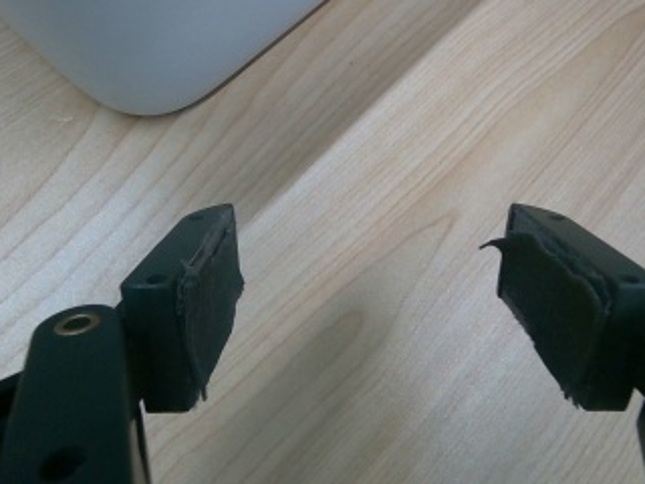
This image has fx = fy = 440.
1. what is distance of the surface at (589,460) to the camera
around 135mm
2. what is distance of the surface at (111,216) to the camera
around 149mm
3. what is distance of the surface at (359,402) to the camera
around 136mm
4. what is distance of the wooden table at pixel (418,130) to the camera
around 164mm
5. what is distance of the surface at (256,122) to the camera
around 161mm
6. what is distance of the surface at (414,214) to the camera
around 154mm
